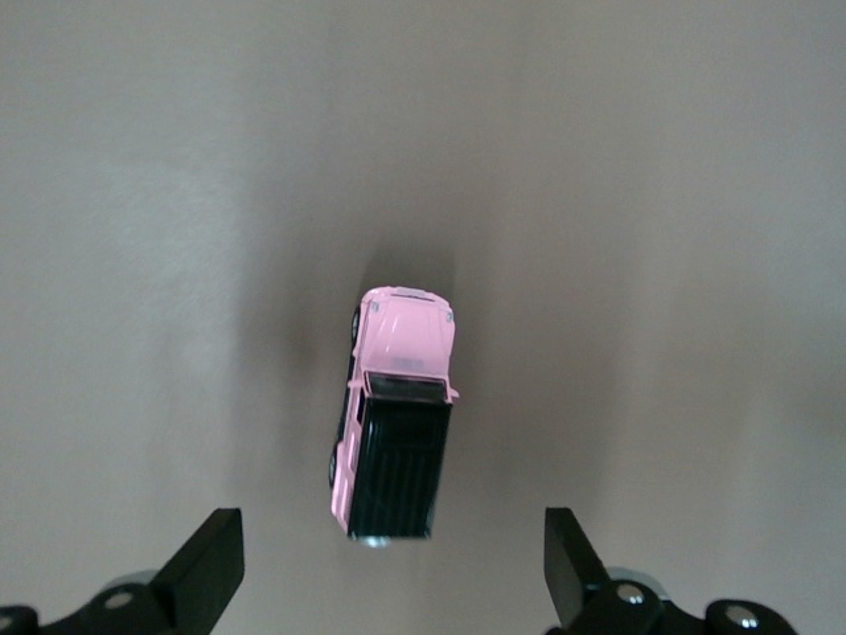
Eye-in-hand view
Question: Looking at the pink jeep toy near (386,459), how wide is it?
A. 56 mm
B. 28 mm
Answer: A. 56 mm

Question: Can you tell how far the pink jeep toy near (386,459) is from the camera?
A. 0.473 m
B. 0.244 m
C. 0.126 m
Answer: B. 0.244 m

